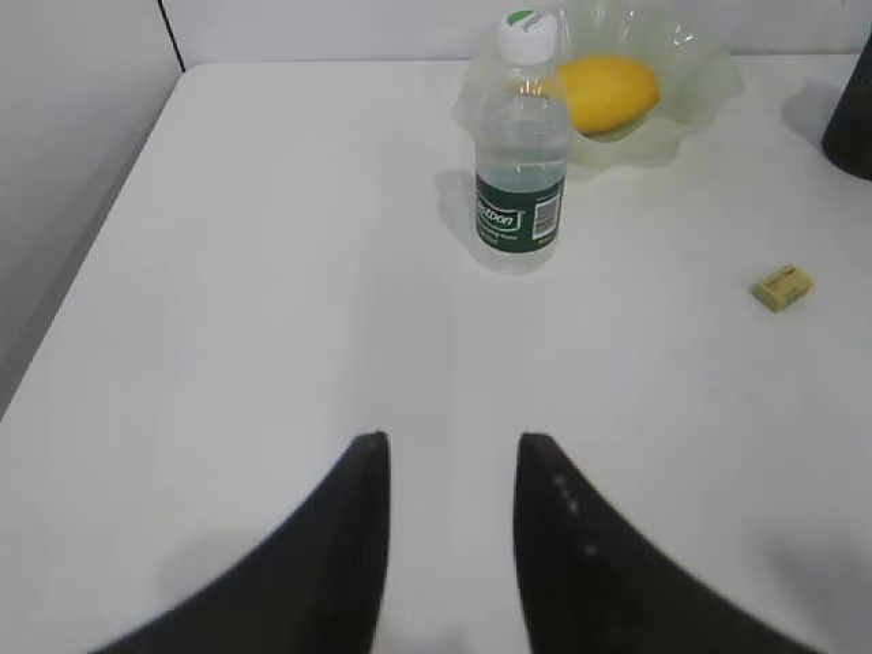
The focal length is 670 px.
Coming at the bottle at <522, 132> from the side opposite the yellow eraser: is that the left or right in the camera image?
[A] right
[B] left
B
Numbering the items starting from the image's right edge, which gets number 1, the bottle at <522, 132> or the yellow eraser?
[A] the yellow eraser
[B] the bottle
A
